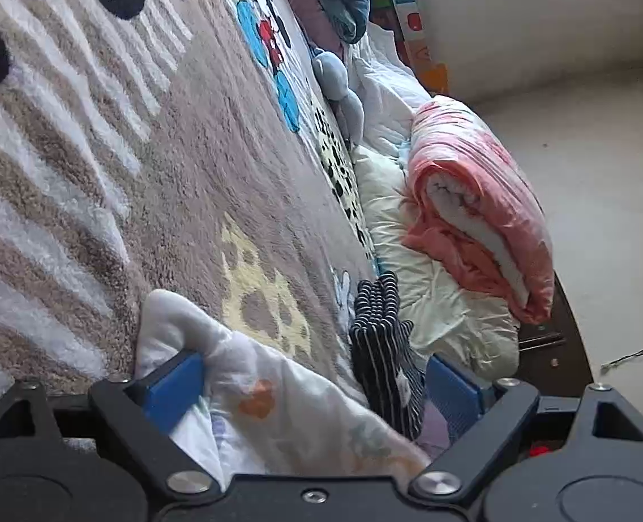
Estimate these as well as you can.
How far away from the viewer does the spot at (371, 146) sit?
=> 116.8 cm
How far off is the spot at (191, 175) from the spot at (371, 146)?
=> 101.5 cm
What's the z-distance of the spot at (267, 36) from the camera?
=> 50.6 cm
